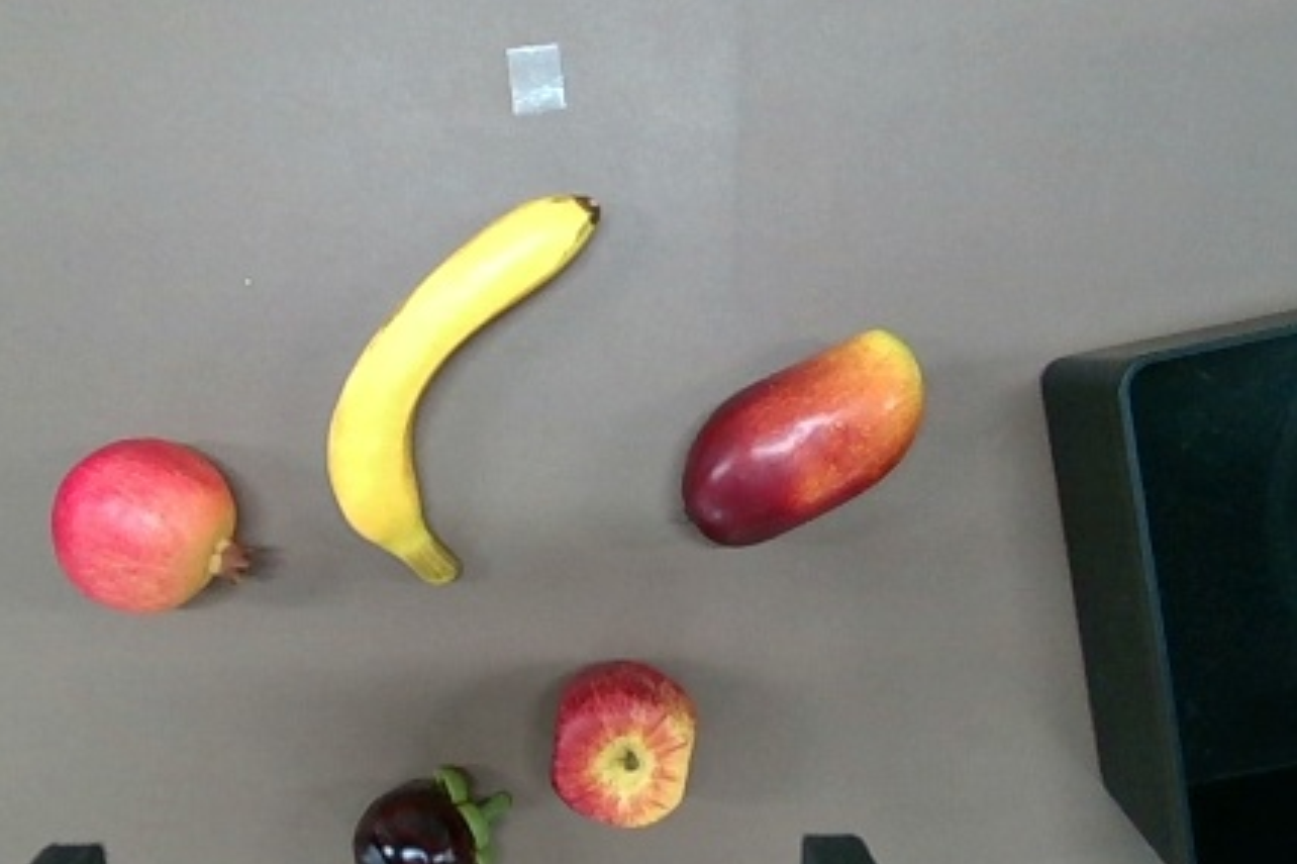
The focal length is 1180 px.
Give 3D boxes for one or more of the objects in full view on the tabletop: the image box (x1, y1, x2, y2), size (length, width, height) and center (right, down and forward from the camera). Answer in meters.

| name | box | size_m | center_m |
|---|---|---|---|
| red apple | [52, 440, 248, 612] | [0.073, 0.071, 0.064] | [-0.218, 0.038, 0.510] |

